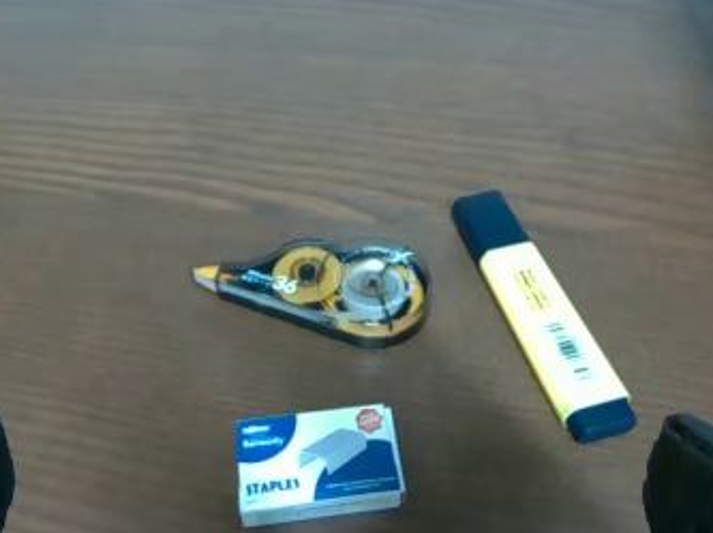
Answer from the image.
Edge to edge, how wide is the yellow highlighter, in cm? Approximately 2.4 cm
